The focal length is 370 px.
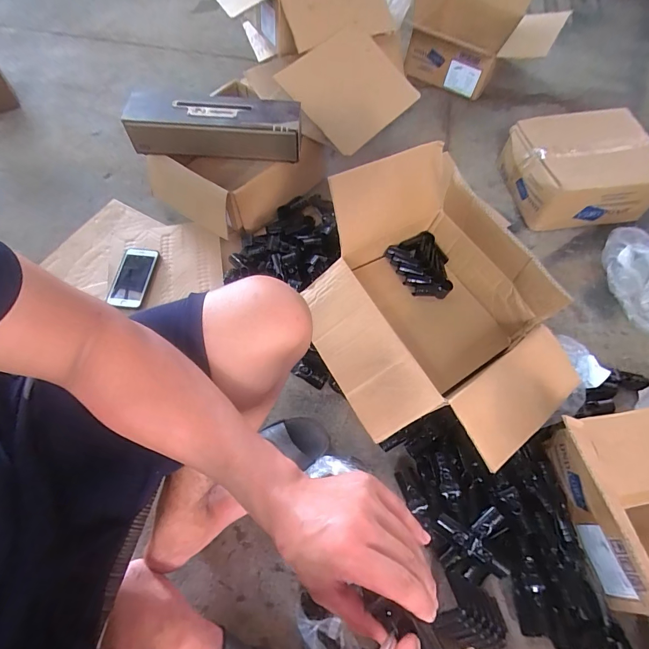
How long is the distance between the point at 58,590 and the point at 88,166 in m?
1.211

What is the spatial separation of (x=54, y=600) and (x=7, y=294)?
0.314m

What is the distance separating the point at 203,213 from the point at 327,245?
37.3 cm

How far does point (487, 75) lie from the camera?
130.5 centimetres

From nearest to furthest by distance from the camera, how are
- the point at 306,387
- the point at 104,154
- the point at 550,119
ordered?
the point at 306,387 < the point at 550,119 < the point at 104,154

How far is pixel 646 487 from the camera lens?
0.597m

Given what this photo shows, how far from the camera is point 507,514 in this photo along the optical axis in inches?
24.90

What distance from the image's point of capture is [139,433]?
1.124 ft

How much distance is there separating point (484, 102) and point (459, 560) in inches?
56.18

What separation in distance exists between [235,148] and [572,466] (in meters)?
0.962

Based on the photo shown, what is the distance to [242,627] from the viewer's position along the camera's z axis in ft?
1.938

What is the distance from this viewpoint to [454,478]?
2.215ft

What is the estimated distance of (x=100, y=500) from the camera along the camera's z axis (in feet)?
1.438

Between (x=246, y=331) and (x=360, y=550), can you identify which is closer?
(x=360, y=550)

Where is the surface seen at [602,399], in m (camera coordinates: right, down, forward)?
(0.601, 0.162, 0.799)

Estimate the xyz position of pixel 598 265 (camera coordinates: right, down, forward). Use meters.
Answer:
(0.722, -0.155, 0.974)

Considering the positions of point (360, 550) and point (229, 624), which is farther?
point (229, 624)

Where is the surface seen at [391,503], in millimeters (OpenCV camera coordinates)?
(59, 157, 323)

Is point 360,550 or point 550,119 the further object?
point 550,119

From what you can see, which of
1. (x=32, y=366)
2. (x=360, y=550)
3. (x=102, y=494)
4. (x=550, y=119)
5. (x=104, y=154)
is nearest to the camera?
(x=360, y=550)

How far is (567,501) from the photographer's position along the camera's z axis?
2.118 ft

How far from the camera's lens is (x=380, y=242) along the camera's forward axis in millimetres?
748

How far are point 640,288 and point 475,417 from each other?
632mm
